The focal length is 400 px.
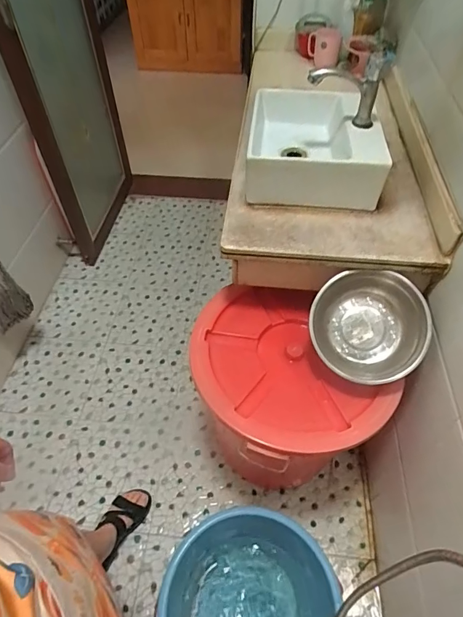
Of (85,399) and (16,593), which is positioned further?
(85,399)

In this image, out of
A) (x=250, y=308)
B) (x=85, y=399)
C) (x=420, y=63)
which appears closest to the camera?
(x=250, y=308)

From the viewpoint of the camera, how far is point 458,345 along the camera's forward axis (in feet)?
2.664

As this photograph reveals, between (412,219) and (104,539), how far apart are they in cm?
105.3

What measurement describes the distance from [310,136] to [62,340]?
108.9cm

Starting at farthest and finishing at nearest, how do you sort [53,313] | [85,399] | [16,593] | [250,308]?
[53,313] > [85,399] > [250,308] > [16,593]

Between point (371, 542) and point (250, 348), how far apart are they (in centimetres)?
66.8

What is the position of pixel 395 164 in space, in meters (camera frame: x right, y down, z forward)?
(0.416, -0.366, 1.005)

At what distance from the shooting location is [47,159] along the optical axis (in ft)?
4.533

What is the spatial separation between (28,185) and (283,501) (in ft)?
4.489

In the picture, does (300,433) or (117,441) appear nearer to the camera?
(300,433)

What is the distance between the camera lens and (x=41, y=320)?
149.3 cm

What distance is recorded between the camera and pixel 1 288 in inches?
44.83

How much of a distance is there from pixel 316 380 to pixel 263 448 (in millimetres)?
193

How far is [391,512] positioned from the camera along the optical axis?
110.0 cm

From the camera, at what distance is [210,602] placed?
0.899m

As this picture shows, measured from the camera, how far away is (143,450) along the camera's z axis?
1.214m

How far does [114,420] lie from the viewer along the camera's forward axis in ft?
4.207

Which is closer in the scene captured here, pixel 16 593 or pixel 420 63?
pixel 16 593

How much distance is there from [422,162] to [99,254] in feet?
4.353

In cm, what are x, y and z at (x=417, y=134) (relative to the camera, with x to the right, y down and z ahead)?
(47.0, -43.9, 100.1)

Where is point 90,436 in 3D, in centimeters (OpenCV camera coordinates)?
(-44.3, 40.4, 124.8)

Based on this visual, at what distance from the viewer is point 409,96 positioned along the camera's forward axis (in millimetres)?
1111
